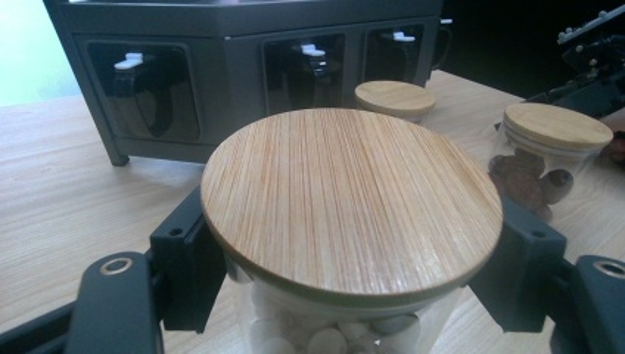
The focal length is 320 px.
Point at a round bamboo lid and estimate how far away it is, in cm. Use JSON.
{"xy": [353, 207], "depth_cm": 5.7}
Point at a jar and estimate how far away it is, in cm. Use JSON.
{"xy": [550, 143], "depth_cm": 21.6}
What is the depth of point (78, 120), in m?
0.395
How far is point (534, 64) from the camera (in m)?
0.930
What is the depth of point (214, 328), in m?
0.188
